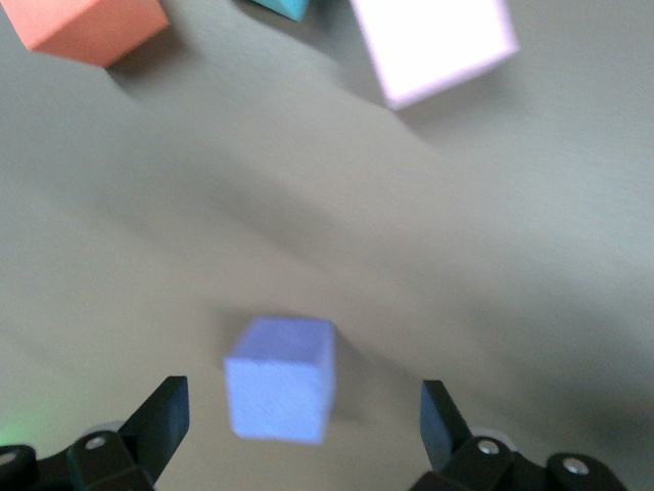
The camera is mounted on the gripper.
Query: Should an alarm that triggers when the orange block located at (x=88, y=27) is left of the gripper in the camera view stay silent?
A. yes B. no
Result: B
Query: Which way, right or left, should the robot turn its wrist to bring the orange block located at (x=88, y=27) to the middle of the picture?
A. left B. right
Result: A
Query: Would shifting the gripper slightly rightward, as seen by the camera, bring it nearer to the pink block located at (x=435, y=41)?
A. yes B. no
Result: A
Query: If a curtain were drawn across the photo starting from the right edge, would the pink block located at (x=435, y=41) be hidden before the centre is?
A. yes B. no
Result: A
